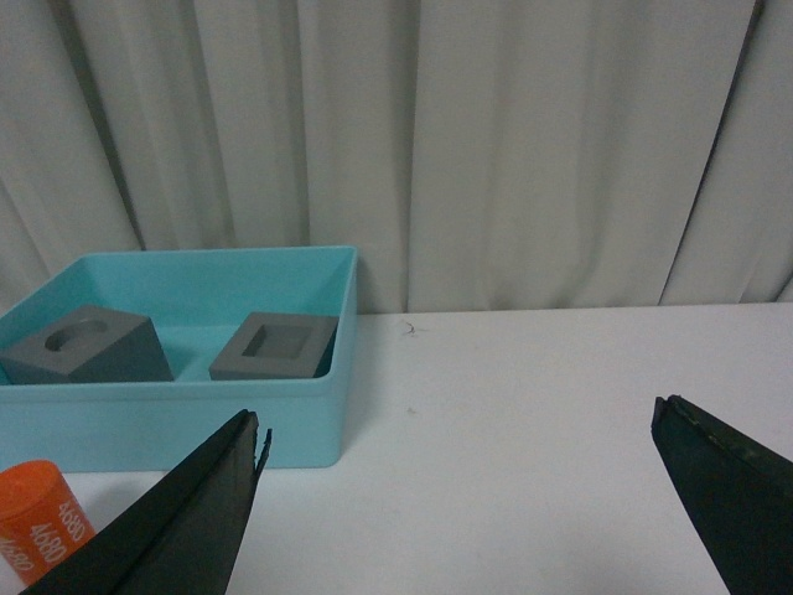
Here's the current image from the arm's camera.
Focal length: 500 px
[request] Name the object, the orange cylinder @ (45,526) or the recessed cube @ (97,343), that is farther from the gripper's fingertips.
[reply] The recessed cube.
[request] Judging by the picture, is the gripper right of the blue box @ (112,427) or left of it?
[reply] Right.
[request] If the robot picked up the orange cylinder @ (45,526) and carried it over to the blue box @ (112,427), would it move up or down in the image?
[reply] Up.
